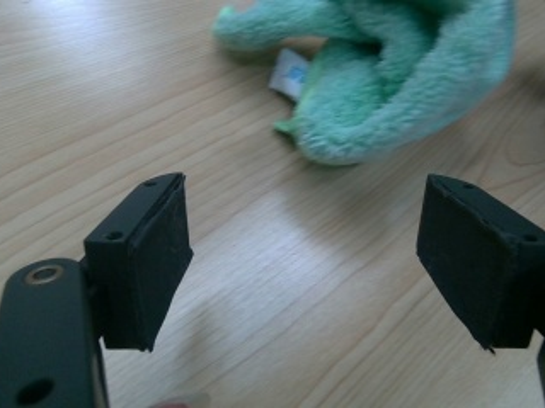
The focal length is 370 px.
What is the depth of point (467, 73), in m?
0.133
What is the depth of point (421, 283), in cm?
14.1
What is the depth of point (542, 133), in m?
0.193
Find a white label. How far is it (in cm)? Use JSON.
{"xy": [290, 70], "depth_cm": 19.4}
